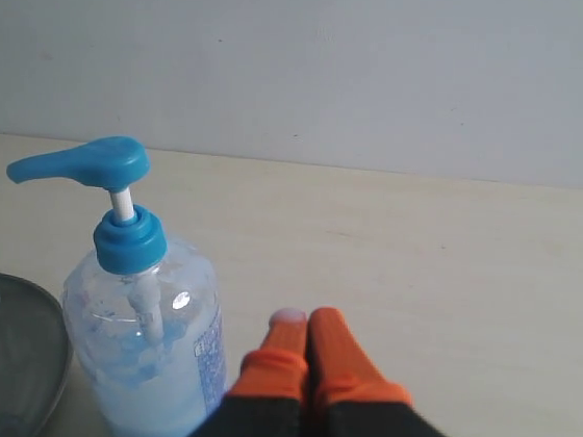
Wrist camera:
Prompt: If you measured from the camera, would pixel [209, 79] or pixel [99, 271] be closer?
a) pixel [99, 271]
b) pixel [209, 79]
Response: a

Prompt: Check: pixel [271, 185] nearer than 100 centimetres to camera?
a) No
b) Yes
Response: b

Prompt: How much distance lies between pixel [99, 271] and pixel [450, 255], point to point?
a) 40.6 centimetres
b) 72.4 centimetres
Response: a

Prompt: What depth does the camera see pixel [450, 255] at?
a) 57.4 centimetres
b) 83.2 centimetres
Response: a

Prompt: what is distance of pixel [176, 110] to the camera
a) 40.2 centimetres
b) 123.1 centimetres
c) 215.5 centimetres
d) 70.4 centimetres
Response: d

